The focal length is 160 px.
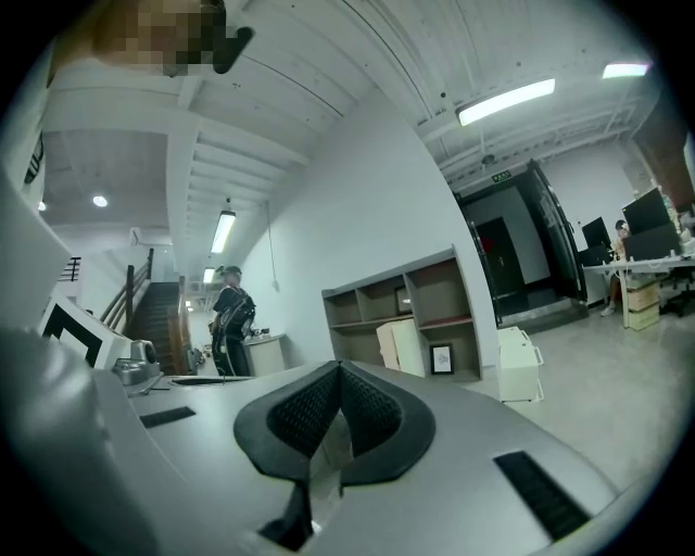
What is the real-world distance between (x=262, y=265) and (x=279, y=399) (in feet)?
7.737

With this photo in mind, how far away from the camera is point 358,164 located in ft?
3.525

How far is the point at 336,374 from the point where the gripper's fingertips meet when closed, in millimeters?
13

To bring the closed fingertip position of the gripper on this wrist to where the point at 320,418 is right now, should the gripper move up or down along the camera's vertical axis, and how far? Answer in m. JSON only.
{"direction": "down", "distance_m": 0.031}

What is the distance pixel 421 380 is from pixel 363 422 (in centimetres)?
4.3

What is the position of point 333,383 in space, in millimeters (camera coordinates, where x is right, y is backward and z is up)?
(-7, -96, -69)

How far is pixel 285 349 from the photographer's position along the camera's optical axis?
5.690 ft

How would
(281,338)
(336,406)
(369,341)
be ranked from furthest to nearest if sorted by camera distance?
(281,338), (369,341), (336,406)

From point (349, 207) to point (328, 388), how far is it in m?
1.196

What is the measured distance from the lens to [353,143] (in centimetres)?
110.4

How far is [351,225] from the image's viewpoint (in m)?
1.125

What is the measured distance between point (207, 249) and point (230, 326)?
8.036 ft

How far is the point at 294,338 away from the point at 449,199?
1.718 meters

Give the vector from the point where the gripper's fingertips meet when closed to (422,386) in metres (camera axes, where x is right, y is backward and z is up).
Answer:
(0.047, 0.036, -0.002)

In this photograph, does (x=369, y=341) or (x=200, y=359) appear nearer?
(x=369, y=341)

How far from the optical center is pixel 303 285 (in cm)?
149.1

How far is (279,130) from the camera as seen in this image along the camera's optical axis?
117.7 centimetres

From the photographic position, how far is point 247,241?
102.13 inches

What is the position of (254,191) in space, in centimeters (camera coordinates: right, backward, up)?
(-119.5, -186.4, 114.9)

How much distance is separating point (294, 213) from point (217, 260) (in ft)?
9.548

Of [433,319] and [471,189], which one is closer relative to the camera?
[433,319]

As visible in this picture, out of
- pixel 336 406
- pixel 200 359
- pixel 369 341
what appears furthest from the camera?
pixel 200 359

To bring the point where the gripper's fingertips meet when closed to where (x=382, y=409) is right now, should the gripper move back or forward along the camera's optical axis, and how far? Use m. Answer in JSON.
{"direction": "back", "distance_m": 0.041}

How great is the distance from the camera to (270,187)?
1.886m

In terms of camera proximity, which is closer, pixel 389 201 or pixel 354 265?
pixel 389 201

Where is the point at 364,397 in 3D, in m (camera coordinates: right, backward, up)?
(0.011, -0.080, -0.067)

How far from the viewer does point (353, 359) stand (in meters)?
1.117
